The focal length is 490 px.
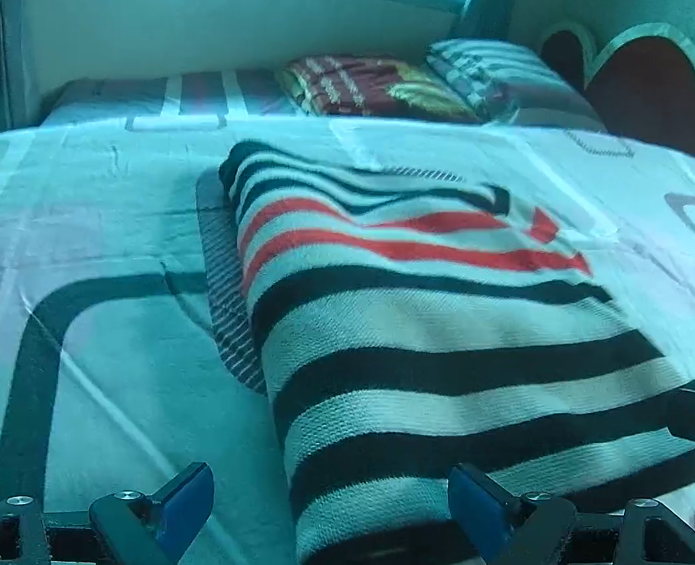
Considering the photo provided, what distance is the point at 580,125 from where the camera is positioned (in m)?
1.389

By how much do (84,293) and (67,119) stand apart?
4.065ft

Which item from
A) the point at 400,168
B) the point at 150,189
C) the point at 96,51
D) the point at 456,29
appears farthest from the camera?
the point at 456,29

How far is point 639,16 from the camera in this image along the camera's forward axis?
1.434m

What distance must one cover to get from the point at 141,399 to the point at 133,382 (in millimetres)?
11

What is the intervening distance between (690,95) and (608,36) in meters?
0.522

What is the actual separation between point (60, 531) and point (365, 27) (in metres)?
2.008

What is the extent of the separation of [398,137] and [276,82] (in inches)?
52.18

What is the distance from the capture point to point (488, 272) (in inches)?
8.79

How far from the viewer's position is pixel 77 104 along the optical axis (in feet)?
4.261

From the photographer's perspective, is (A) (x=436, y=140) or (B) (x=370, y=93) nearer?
(A) (x=436, y=140)

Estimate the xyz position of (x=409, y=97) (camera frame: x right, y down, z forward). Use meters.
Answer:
(0.175, -0.532, 1.311)

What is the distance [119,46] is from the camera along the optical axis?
1.506 m

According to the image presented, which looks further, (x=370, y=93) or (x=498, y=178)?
(x=370, y=93)

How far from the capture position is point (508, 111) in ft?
4.523

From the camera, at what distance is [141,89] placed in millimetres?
1461

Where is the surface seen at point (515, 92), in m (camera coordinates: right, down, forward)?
(0.515, -0.601, 1.367)

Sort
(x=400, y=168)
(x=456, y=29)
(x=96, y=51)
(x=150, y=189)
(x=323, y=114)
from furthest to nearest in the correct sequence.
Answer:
(x=456, y=29), (x=96, y=51), (x=323, y=114), (x=400, y=168), (x=150, y=189)

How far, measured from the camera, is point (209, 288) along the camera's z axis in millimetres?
265

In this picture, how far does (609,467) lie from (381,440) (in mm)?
83

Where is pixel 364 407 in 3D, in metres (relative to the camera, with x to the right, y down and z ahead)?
(0.005, 0.034, 0.129)

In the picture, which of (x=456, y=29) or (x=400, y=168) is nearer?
(x=400, y=168)

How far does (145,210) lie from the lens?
31.4 cm
